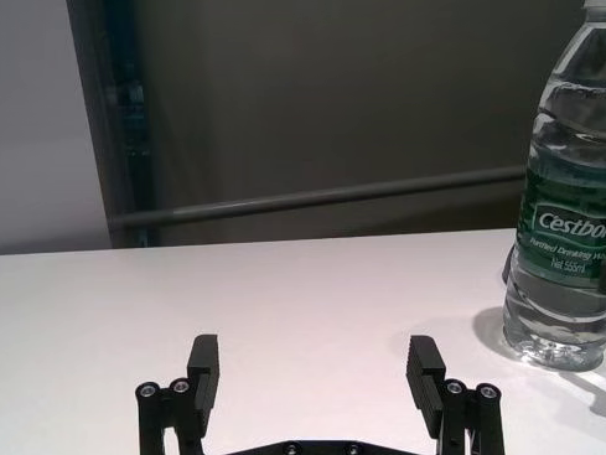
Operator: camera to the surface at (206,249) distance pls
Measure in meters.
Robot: Maybe 0.448 meters.
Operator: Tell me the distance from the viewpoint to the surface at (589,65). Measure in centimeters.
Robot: The camera is 23.4 centimeters from the surface at (589,65).
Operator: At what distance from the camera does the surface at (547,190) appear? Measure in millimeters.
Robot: About 258 millimeters from the camera.
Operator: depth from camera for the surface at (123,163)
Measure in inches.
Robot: 29.7 inches or so.
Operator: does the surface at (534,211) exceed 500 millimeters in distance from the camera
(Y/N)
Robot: N
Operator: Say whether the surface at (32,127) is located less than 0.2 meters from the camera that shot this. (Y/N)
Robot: N
